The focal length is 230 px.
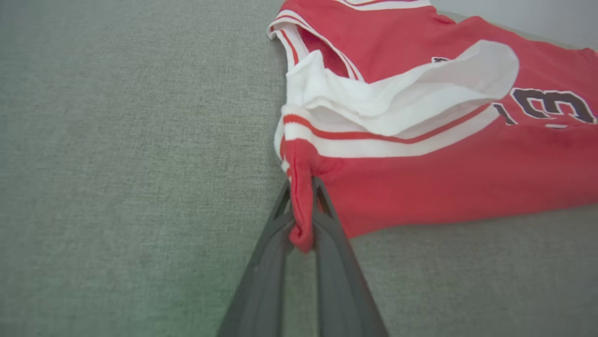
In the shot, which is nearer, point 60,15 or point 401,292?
point 401,292

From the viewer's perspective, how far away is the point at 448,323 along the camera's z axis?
11.0 cm

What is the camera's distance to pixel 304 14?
19.0 cm

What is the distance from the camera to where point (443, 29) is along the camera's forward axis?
20.5 centimetres

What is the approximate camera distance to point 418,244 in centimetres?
12.4

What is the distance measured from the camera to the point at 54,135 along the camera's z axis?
120mm

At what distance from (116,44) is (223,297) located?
0.193 metres

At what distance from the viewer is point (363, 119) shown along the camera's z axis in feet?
0.437

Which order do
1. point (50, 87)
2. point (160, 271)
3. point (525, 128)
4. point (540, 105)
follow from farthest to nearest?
1. point (540, 105)
2. point (525, 128)
3. point (50, 87)
4. point (160, 271)

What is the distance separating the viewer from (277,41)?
0.603 ft

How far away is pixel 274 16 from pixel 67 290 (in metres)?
0.241

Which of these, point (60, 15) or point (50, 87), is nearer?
point (50, 87)

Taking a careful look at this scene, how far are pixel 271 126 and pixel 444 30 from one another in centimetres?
19.5

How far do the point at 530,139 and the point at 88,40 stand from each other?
0.339 metres

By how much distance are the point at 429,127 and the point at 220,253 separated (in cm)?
13.9

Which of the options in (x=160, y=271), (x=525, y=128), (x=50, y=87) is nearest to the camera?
(x=160, y=271)

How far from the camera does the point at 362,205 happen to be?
0.405 feet

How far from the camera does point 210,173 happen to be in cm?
12.3

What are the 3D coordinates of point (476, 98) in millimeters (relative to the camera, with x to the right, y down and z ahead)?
(100, -44, 123)

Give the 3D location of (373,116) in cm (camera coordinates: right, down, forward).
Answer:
(4.4, -3.6, 13.2)

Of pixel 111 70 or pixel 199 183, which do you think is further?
pixel 111 70

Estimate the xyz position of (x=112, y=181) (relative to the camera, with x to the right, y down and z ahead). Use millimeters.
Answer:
(-97, 2, 114)

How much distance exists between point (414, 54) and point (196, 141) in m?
0.184
